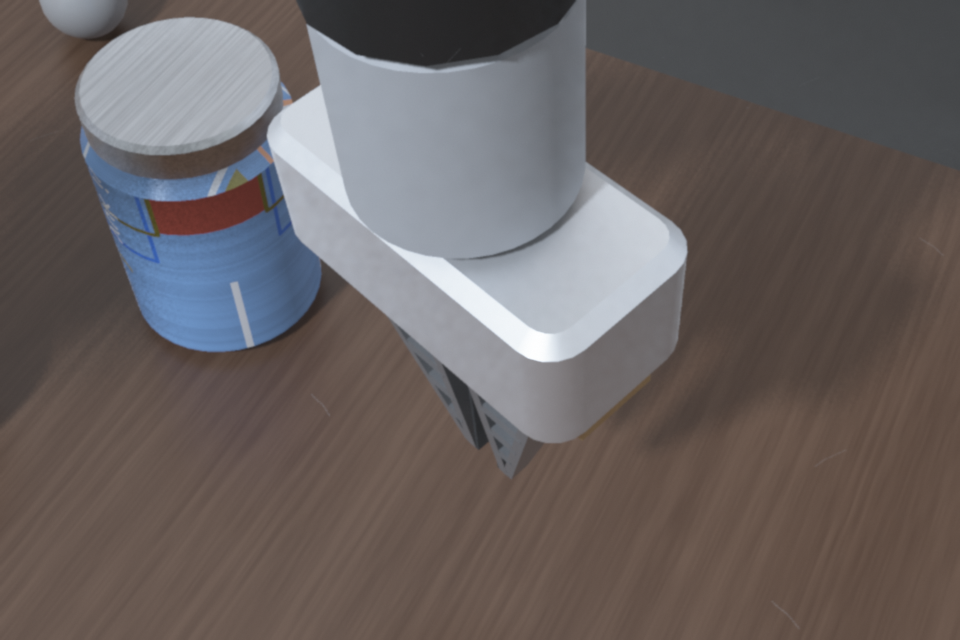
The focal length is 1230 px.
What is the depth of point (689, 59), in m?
1.569
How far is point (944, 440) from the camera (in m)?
0.447
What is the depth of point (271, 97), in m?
0.403
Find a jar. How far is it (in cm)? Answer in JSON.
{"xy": [196, 181], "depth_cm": 40.0}
